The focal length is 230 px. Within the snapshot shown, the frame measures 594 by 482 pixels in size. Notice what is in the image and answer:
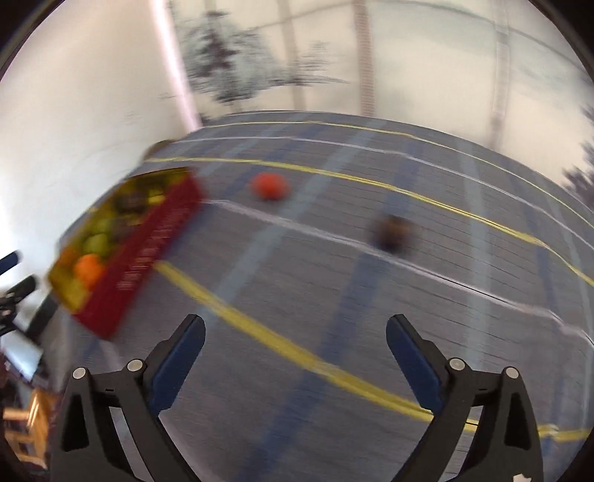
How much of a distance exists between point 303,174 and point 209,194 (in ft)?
0.449

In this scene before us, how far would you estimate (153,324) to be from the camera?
171 mm

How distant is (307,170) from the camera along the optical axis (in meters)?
0.309

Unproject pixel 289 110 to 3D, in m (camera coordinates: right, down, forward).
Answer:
(-0.018, -0.421, 0.589)

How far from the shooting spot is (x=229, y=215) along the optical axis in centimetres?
26.1

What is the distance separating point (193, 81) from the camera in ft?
3.987

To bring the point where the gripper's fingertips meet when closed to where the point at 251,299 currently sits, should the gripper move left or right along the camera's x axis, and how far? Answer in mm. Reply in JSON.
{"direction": "left", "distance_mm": 37}

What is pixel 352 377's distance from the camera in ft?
0.421

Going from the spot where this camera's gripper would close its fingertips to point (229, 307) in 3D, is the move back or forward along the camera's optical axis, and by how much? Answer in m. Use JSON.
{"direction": "forward", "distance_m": 0.048}

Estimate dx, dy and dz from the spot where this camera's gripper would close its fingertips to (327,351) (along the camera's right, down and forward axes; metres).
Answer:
(0.021, 0.031, 0.014)

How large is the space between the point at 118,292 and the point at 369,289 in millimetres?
228

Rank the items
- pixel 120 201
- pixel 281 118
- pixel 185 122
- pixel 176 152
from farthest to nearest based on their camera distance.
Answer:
pixel 185 122
pixel 281 118
pixel 176 152
pixel 120 201

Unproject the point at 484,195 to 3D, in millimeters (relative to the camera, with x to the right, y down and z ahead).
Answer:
(266, -79, 232)

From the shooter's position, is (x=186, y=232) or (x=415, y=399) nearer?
(x=415, y=399)

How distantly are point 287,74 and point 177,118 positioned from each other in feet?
3.486

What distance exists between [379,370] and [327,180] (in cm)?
23.1

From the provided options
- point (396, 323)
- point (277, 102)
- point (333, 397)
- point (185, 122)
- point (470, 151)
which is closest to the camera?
point (396, 323)

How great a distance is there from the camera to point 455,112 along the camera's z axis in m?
0.533

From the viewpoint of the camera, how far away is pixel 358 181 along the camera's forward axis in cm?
27.4

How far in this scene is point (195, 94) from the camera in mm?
1317

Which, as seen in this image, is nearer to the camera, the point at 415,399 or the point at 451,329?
the point at 415,399

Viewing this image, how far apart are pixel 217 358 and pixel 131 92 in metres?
1.882

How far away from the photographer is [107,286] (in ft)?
0.513

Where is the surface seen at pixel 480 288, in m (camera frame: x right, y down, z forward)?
(0.163, 0.032, 0.150)

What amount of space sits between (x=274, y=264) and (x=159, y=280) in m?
0.125

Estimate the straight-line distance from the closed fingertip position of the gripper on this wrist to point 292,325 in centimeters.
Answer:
3.5

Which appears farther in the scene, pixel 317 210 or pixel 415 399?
pixel 317 210
